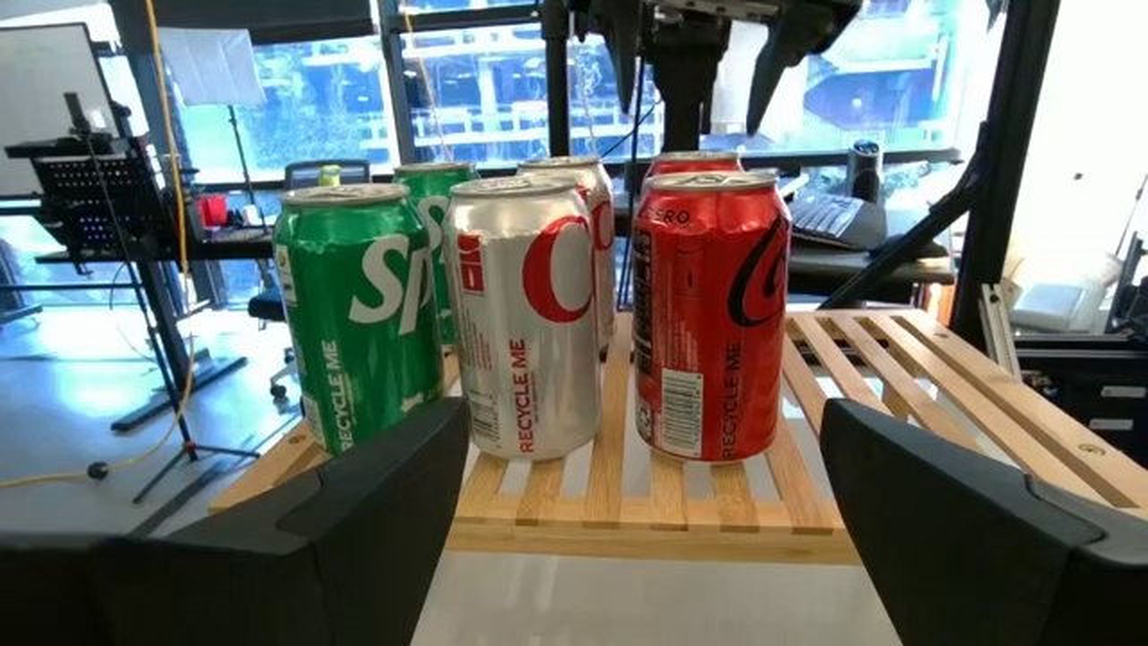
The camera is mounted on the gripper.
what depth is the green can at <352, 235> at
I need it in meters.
0.233 meters
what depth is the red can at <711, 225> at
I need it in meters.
0.218 meters
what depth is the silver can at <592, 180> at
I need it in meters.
0.354 meters
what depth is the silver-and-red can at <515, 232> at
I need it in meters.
0.226 meters
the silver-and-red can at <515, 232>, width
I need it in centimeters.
5.9 centimeters
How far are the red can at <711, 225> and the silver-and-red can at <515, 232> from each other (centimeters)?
7.5 centimeters
